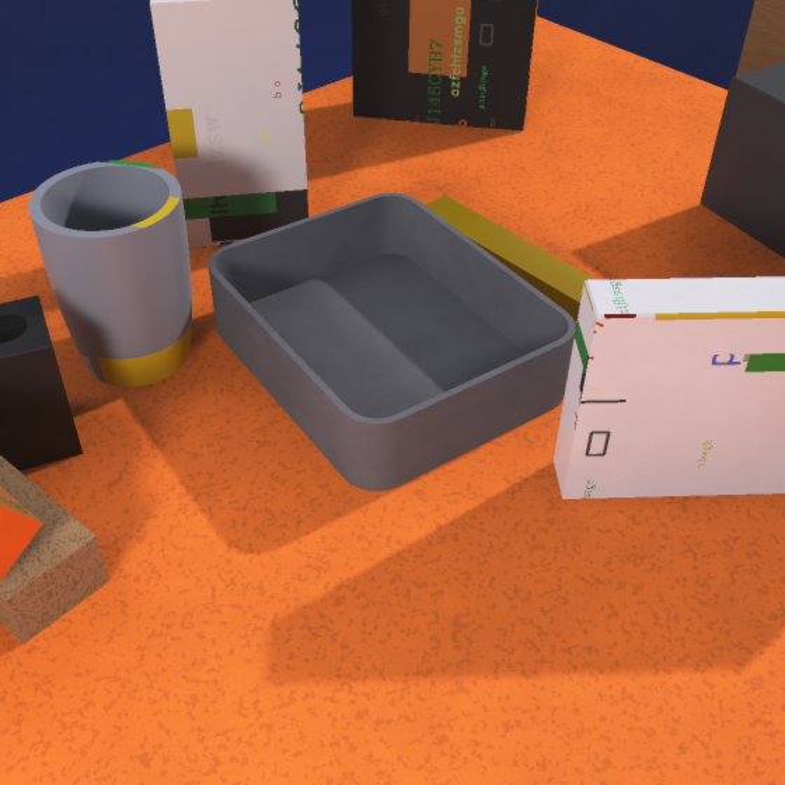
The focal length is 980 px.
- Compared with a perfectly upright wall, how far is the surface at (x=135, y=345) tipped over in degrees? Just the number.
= 6
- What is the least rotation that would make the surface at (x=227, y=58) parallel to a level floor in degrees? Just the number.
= 90
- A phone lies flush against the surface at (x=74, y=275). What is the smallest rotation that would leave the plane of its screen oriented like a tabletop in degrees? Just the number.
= 89
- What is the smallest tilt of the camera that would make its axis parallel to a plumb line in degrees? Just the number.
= 48
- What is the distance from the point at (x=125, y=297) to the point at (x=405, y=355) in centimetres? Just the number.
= 12
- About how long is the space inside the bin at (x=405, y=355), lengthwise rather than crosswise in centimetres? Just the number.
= 13
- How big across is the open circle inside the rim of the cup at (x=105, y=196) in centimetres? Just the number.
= 5
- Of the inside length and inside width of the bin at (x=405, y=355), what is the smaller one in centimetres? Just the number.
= 10
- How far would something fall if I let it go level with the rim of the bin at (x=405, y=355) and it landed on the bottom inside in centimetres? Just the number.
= 3
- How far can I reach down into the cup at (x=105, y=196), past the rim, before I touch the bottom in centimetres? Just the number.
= 8
